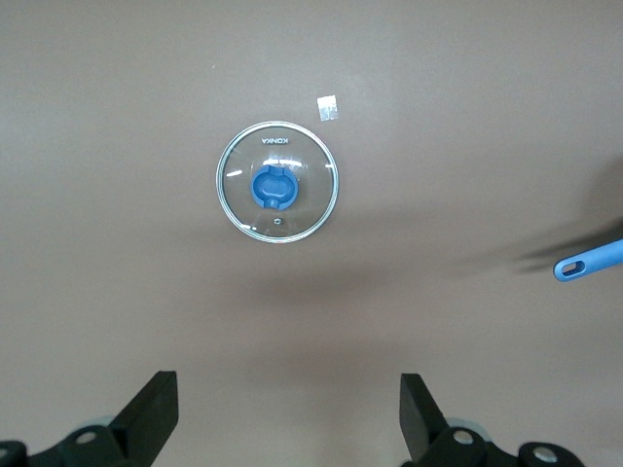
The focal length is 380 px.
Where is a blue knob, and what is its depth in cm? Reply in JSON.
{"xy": [274, 184], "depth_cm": 49.1}
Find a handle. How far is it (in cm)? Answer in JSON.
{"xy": [571, 268], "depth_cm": 46.6}
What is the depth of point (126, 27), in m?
0.489
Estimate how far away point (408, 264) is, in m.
0.562
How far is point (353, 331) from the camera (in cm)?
58.8
